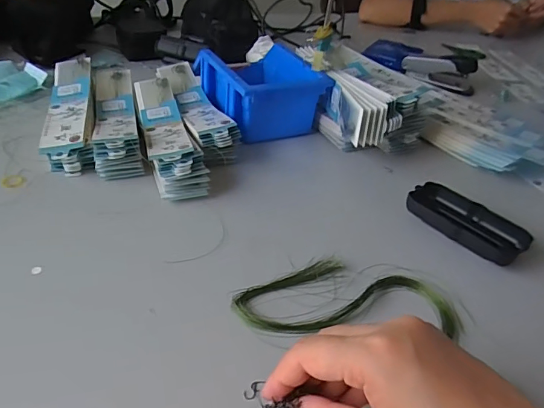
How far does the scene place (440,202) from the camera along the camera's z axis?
47.5cm

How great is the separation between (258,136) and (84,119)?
0.677 feet

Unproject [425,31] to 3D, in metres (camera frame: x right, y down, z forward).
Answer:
(0.356, -0.402, 1.050)

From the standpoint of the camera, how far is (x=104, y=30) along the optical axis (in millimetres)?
846

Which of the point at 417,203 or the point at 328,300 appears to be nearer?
the point at 328,300

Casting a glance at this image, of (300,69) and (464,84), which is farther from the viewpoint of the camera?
(464,84)

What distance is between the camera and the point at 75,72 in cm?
54.7

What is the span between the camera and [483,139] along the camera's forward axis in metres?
0.566

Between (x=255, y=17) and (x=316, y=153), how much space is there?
40.7 centimetres

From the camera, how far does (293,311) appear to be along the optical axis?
35.1cm

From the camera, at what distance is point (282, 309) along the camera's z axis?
351 mm

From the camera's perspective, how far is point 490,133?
1.899ft

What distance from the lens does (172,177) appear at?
1.424 feet

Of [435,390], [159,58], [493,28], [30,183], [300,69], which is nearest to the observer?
[435,390]

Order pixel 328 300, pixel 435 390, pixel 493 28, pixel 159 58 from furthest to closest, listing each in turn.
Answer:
pixel 493 28 → pixel 159 58 → pixel 328 300 → pixel 435 390

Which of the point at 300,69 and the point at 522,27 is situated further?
the point at 522,27

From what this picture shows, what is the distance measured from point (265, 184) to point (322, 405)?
294 millimetres

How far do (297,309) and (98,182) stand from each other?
9.89 inches

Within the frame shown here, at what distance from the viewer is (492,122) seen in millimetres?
607

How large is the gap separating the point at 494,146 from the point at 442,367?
429 mm

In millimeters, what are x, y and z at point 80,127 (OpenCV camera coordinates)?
(-210, -84, 466)

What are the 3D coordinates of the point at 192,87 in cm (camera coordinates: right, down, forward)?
(-10.8, -15.9, 59.3)

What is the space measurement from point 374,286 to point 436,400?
0.192 meters
